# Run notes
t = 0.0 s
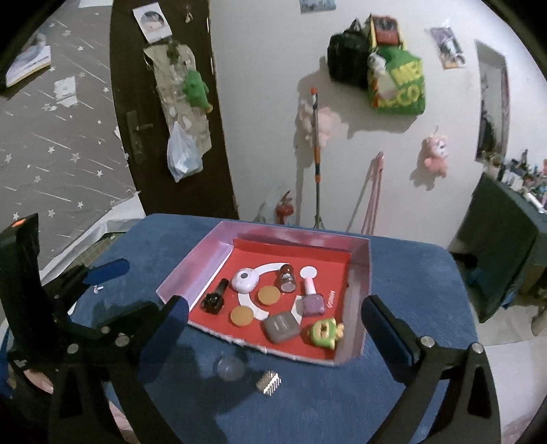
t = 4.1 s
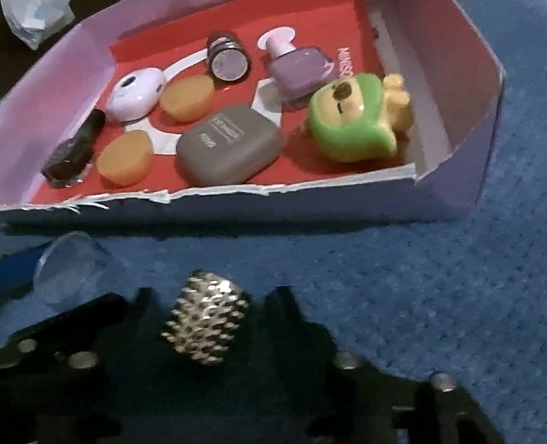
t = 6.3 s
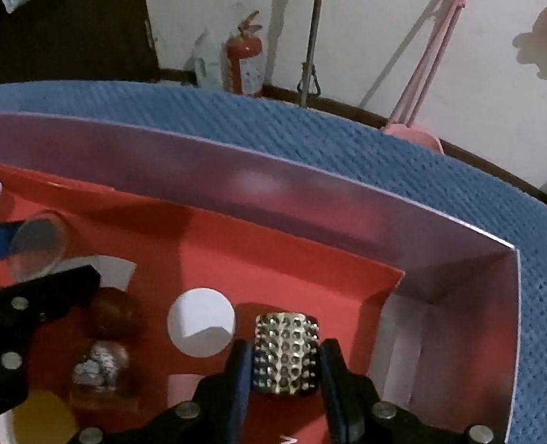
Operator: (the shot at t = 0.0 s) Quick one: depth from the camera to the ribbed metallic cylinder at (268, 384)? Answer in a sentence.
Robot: In camera coordinates, the ribbed metallic cylinder at (268, 384) has a depth of 21.8 cm.
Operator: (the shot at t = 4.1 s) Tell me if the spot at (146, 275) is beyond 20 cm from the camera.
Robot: nope
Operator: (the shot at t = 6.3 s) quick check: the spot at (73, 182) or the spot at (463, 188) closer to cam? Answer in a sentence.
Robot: Weighing the spot at (73, 182) against the spot at (463, 188) for camera distance, the nearer is the spot at (73, 182).
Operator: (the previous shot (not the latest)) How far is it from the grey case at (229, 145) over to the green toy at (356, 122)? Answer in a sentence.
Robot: Measured point to point, the grey case at (229, 145) and the green toy at (356, 122) are 6.2 cm apart.
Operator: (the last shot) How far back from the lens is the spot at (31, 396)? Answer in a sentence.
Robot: The depth of the spot at (31, 396) is 10.3 cm.
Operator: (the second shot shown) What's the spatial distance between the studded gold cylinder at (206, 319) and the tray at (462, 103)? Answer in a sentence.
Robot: The studded gold cylinder at (206, 319) and the tray at (462, 103) sit about 12.9 cm from each other.
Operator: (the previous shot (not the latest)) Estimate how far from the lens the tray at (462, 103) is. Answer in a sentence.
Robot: The scene depth at the tray at (462, 103) is 11.9 cm.
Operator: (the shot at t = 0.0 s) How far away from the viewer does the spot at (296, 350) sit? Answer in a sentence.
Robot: Along the camera's viewing axis, the spot at (296, 350) is 27.5 cm out.
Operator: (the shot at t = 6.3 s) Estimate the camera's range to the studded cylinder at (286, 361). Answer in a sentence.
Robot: The studded cylinder at (286, 361) has a depth from the camera of 10.9 cm.
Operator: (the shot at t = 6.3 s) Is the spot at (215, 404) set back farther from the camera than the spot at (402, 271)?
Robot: nope
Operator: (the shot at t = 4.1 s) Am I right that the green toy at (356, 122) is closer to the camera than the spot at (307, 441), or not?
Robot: nope
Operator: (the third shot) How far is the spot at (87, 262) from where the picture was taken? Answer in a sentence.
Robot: The spot at (87, 262) has a depth from the camera of 15.3 cm.
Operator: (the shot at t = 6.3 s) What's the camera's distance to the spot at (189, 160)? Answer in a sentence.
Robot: The camera sees the spot at (189, 160) at a depth of 11.5 cm.
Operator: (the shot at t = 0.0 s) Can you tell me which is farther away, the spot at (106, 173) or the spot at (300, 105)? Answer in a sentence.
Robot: Between the spot at (300, 105) and the spot at (106, 173), the one that lies farther from the camera is the spot at (300, 105).
